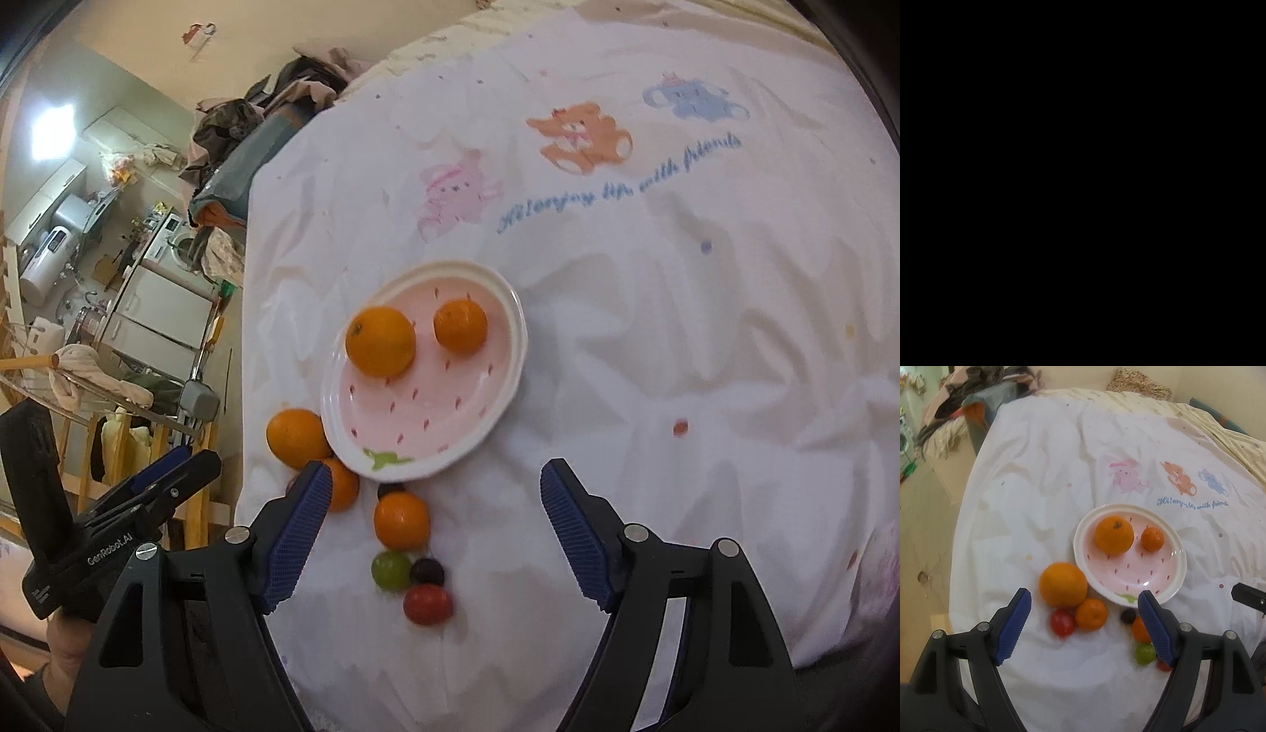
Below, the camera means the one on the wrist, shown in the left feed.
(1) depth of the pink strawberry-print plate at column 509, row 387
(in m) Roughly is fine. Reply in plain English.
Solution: The depth of the pink strawberry-print plate at column 509, row 387 is 0.22 meters.
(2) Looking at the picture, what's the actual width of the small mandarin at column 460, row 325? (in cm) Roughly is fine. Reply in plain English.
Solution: To grasp the small mandarin at column 460, row 325, the gripper must open about 4 centimeters.
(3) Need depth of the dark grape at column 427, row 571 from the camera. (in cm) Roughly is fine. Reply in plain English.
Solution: The distance between the lens and the dark grape at column 427, row 571 is 20 centimeters.
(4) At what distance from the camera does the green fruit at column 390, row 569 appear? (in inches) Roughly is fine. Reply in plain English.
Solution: From the lens, the green fruit at column 390, row 569 is about 8 inches away.
